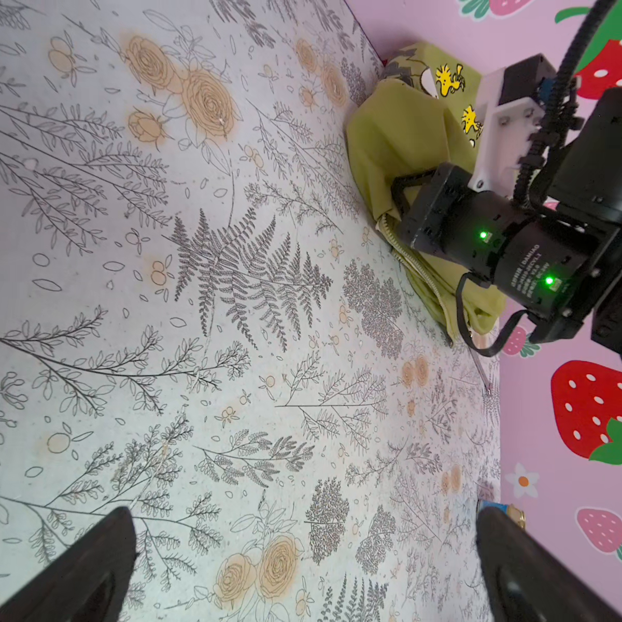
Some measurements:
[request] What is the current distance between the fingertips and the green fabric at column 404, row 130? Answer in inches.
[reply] 13.7 in.
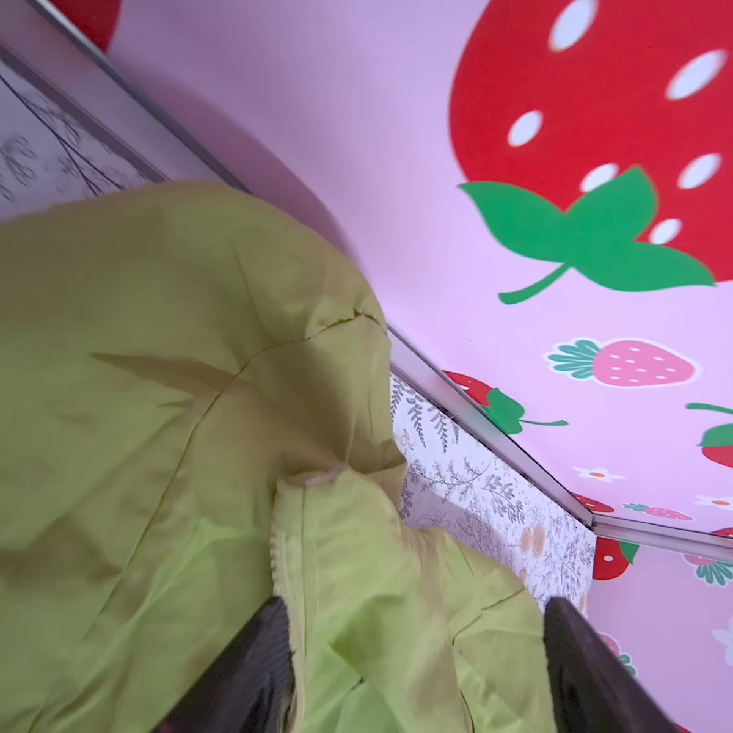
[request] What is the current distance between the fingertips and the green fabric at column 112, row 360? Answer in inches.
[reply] 5.4 in.
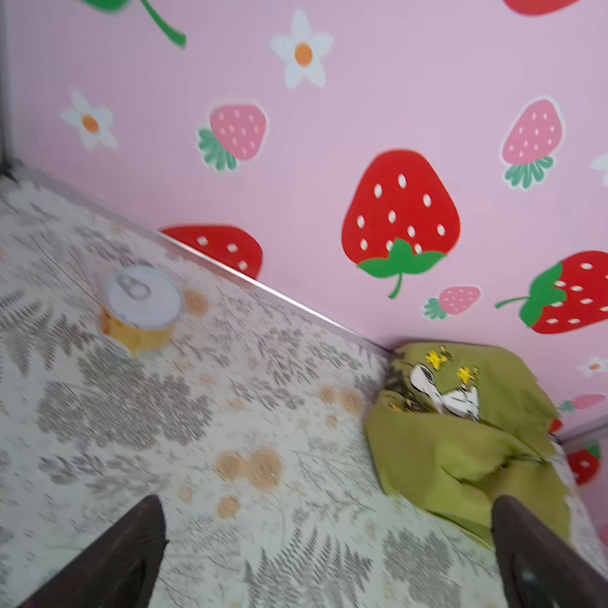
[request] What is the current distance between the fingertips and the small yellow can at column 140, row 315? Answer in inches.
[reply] 12.4 in.
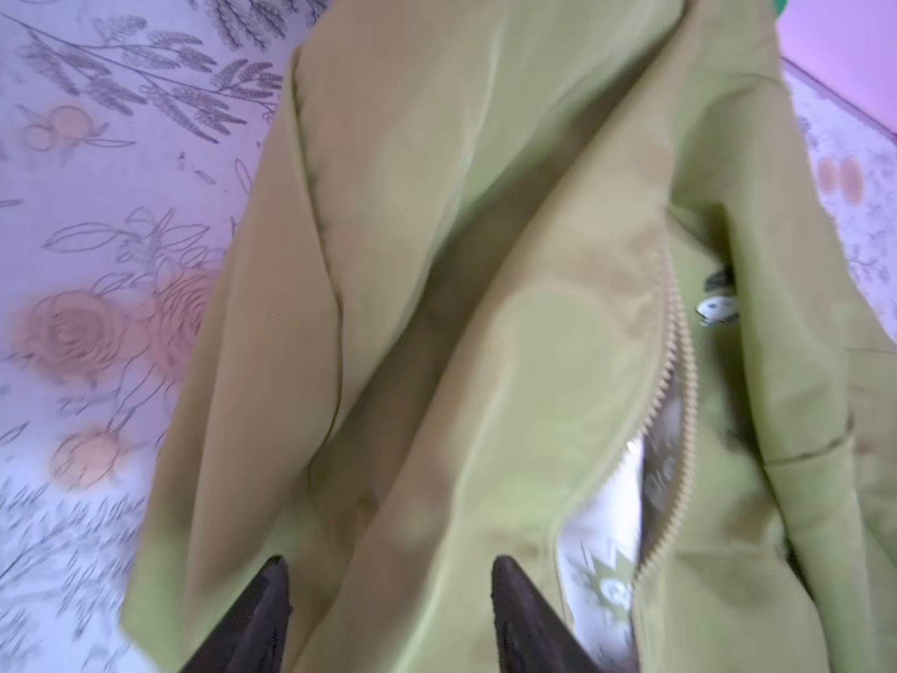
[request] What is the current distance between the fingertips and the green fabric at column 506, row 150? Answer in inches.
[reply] 4.6 in.
